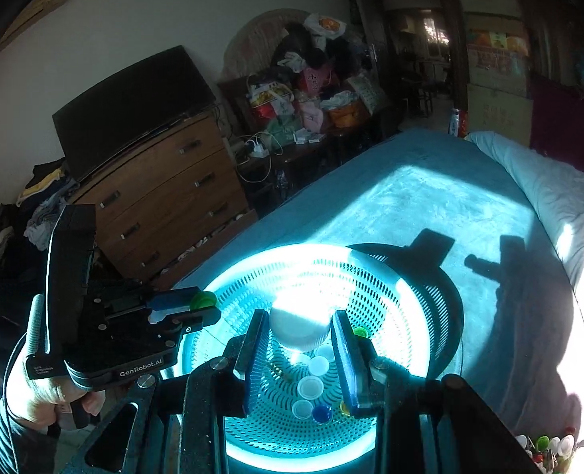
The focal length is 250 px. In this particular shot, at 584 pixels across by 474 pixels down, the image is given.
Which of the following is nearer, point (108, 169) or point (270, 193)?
point (108, 169)

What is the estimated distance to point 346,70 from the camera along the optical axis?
1.54 metres

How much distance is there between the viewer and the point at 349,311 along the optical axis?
1.378 feet

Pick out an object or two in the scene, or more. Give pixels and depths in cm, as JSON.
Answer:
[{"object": "TV", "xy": [129, 103], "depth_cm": 94.6}, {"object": "green cap", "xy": [203, 299], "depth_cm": 21.5}, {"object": "white cap", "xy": [300, 329], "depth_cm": 11.6}, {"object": "wooden dresser", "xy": [161, 195], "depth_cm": 101.3}]

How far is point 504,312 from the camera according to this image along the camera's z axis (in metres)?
0.32

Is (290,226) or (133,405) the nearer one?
(133,405)

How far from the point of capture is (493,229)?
48.1 cm

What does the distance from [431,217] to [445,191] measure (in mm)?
150

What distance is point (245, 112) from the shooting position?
1387 mm

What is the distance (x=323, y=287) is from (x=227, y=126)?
53.31 inches

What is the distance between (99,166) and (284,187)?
105.3cm

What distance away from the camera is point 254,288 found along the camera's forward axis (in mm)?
431

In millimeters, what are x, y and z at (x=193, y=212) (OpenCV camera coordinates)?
(-491, -126, 1156)

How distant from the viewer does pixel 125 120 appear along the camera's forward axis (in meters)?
0.94

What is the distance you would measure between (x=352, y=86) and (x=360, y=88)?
63 millimetres

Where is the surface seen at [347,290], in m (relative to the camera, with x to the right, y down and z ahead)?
(0.097, 0.094, 0.414)

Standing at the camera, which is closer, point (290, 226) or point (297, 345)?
point (297, 345)

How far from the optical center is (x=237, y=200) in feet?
4.27
